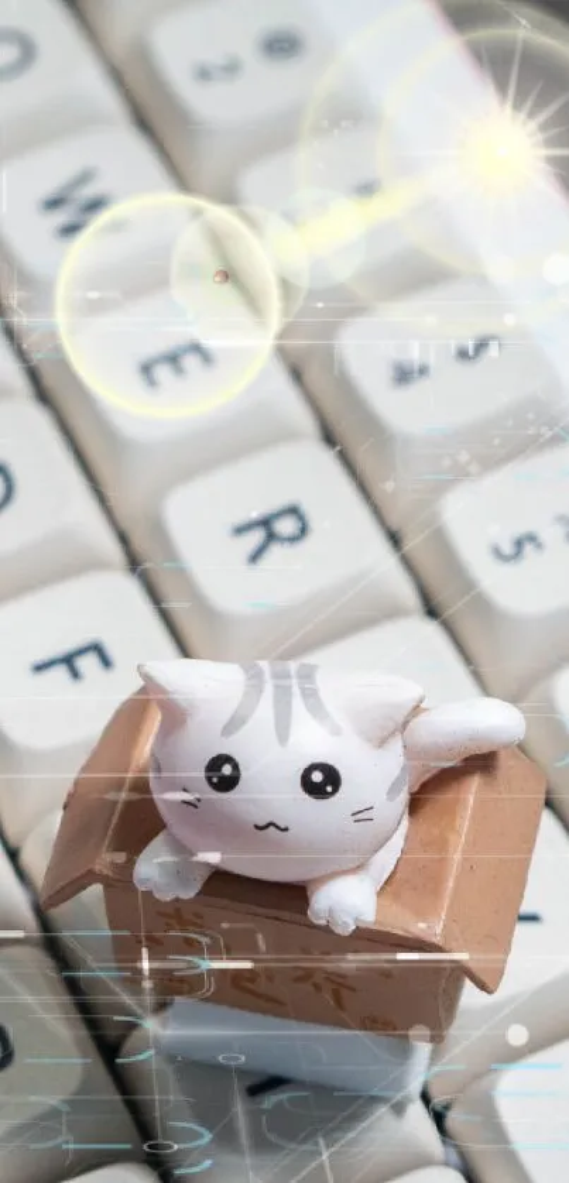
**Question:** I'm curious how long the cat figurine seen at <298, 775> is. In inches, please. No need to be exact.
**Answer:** 1 inch

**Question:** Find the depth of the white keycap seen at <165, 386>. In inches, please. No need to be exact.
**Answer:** 8 inches

